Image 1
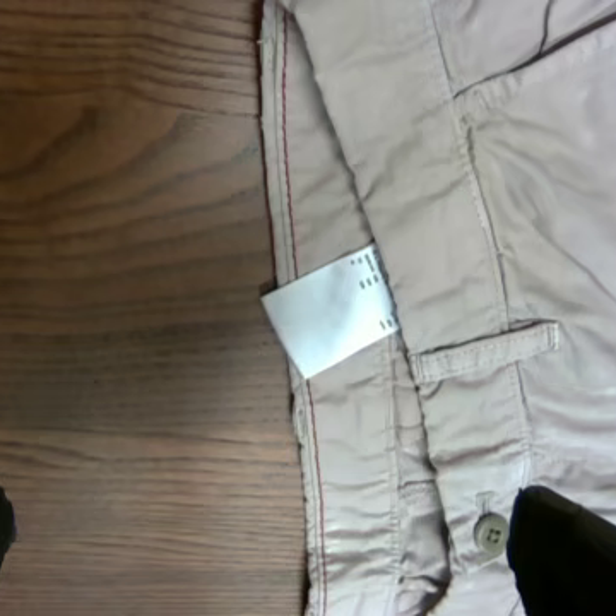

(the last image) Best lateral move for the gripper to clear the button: left.
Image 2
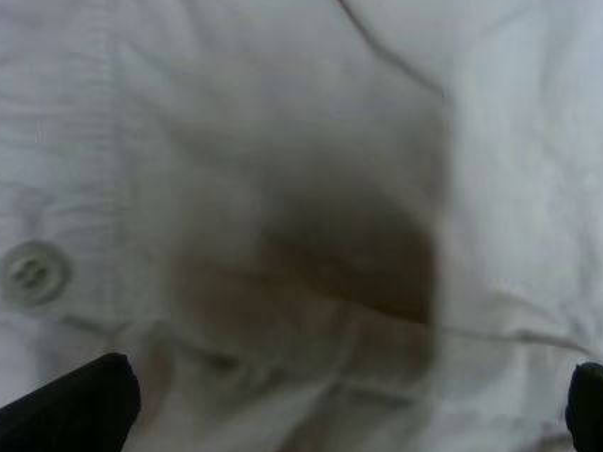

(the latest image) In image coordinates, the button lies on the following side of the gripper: left.
